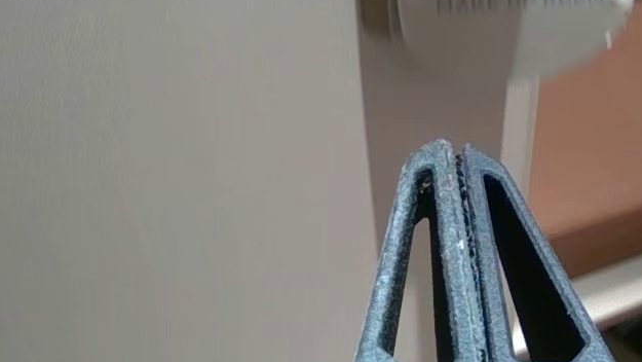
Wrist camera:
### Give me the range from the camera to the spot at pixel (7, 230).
around 29.6cm

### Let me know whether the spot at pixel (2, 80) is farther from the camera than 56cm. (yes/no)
no

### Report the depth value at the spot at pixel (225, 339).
around 37.5cm

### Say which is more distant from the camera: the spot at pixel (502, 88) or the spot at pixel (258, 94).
the spot at pixel (502, 88)

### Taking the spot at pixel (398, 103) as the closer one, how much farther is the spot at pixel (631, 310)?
around 37.1cm

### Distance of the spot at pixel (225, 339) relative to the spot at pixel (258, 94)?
around 14.6cm

